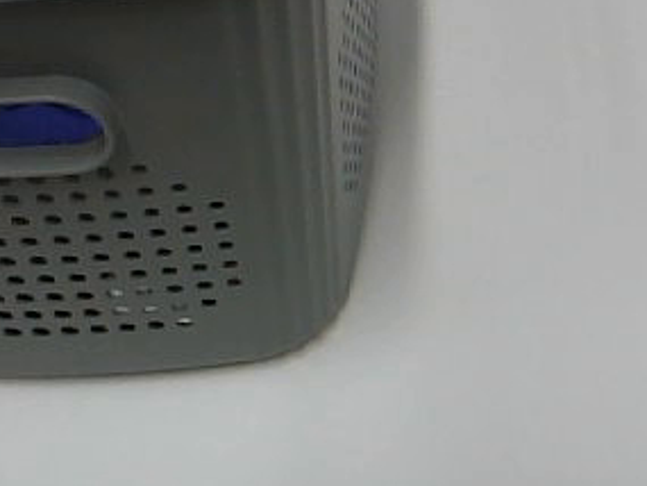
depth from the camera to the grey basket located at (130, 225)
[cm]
37.0 cm.
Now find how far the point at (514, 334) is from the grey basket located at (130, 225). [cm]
16.3 cm.
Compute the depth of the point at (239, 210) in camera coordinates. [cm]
37.0 cm.
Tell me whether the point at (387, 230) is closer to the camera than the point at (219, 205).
No.
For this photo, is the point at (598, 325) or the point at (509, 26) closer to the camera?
The point at (598, 325).
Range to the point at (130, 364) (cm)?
43.5 cm.
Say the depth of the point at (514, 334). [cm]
44.4 cm.
